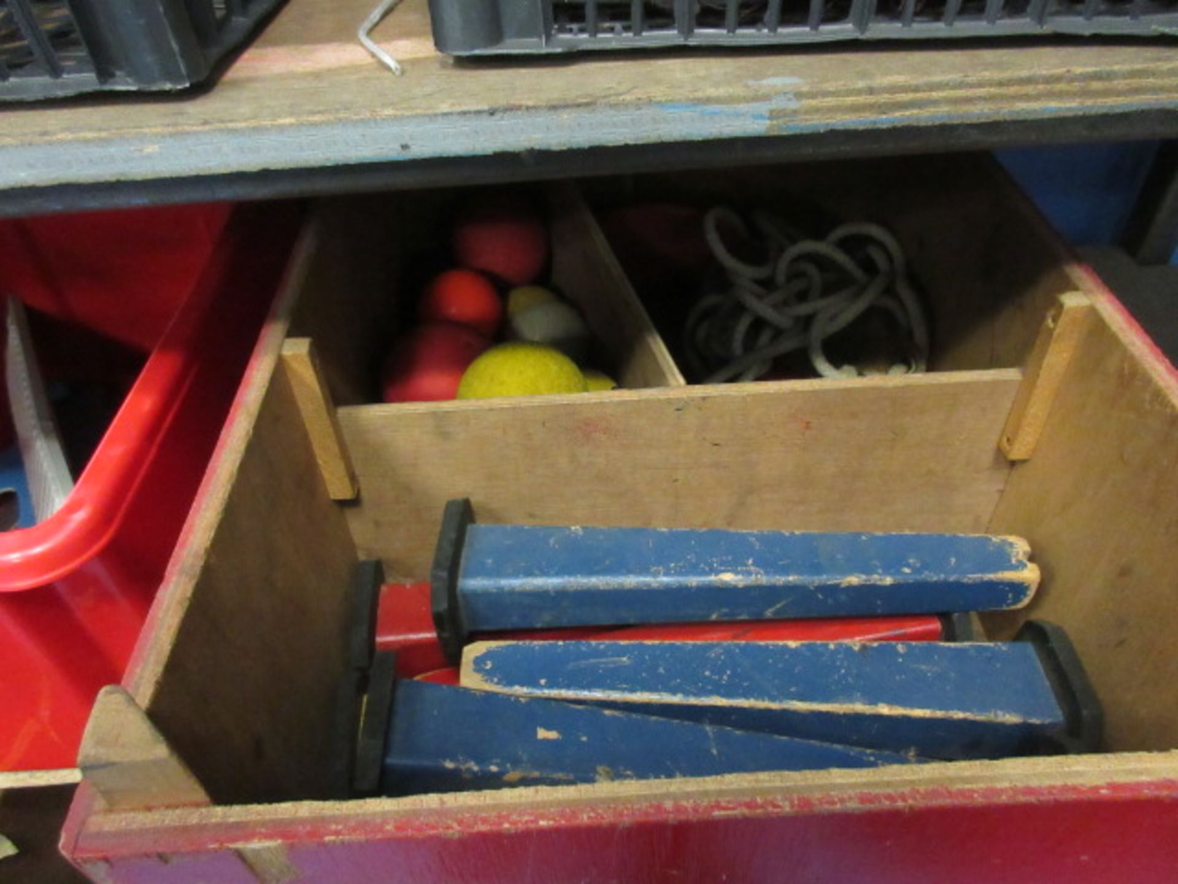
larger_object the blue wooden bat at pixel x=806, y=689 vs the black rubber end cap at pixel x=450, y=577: the blue wooden bat
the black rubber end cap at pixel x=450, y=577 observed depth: 530 mm
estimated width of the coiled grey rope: 140 mm
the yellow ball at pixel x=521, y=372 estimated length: 65 mm
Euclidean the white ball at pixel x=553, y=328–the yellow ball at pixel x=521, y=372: 93 mm
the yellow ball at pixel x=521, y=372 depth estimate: 597 mm
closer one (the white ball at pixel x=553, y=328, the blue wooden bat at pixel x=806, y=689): the blue wooden bat
